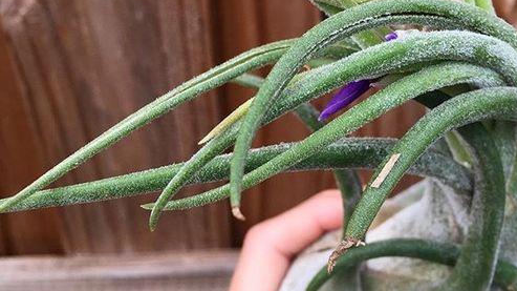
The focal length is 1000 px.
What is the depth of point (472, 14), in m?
0.278
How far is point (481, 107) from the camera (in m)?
0.273
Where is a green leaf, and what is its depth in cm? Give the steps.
Location: (347, 123)
Opposite edges: (149, 208), (476, 66)
Size in the image = √((476 - 149)² + (208 - 66)²) = 357 px
Real size ≈ 9.0 cm
Distance from the camera = focal length · real size / size in the image = 1000 · 9.0 / 357 = 25.2 cm
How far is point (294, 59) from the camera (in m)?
0.237
